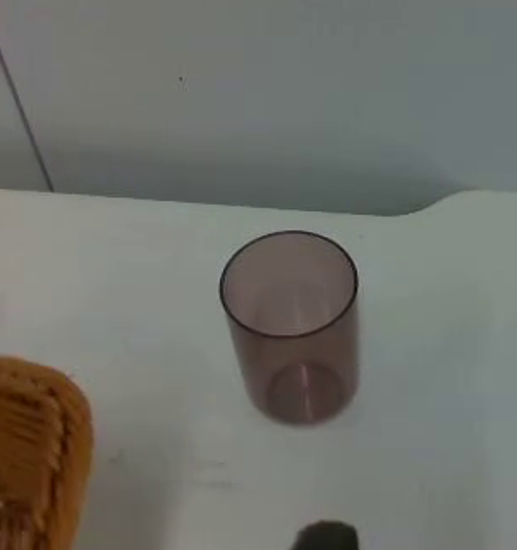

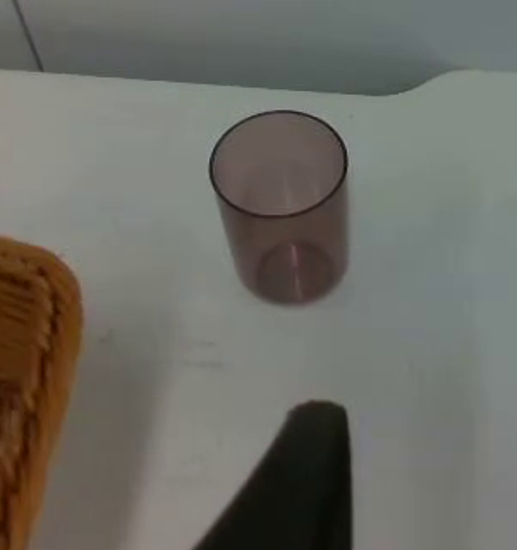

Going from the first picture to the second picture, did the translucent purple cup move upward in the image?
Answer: yes
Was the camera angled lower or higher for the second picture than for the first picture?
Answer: lower
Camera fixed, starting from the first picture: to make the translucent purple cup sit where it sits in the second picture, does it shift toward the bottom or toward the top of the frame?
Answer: toward the top
